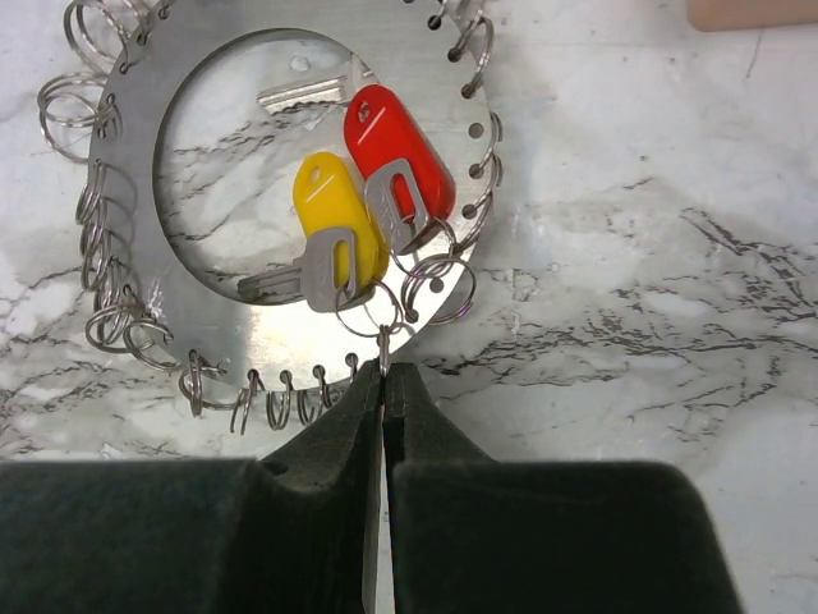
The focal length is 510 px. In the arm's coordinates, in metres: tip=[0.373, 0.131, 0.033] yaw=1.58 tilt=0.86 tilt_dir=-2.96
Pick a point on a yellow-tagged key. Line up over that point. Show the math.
Yellow-tagged key: at (327, 201)
Going straight down, the gripper lands at: (399, 363)
Error right in the image ≈ -0.019 m
Error up in the image ≈ 0.051 m
Image right, in the arm's axes = (cos(yaw), sin(yaw)) = (cos(1.58), sin(1.58)) = (-0.009, 1.000)
Image up, in the arm's axes = (-sin(yaw), cos(yaw)) = (-1.000, -0.009)
Move = error right × image right + error up × image up = -0.019 × (-0.009, 1.000) + 0.051 × (-1.000, -0.009) = (-0.051, -0.019) m
Goal = tip + move = (0.373, 0.131) + (-0.051, -0.019) = (0.322, 0.112) m
Distance to move = √((-0.051)² + (-0.019)²) = 0.054 m
Lined up to begin with (within 0.02 m)? 0.054 ≥ 0.02, so no
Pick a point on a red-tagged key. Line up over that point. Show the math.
Red-tagged key: at (381, 133)
Going straight down, the gripper lands at: (399, 363)
Error right in the image ≈ -0.001 m
Error up in the image ≈ 0.069 m
Image right, in the arm's axes = (cos(yaw), sin(yaw)) = (cos(1.58), sin(1.58)) = (-0.009, 1.000)
Image up, in the arm's axes = (-sin(yaw), cos(yaw)) = (-1.000, -0.009)
Move = error right × image right + error up × image up = -0.001 × (-0.009, 1.000) + 0.069 × (-1.000, -0.009) = (-0.069, -0.002) m
Goal = tip + move = (0.373, 0.131) + (-0.069, -0.002) = (0.304, 0.129) m
Distance to move = √((-0.069)² + (-0.002)²) = 0.069 m
Lined up to begin with (within 0.02 m)? 0.069 ≥ 0.02, so no
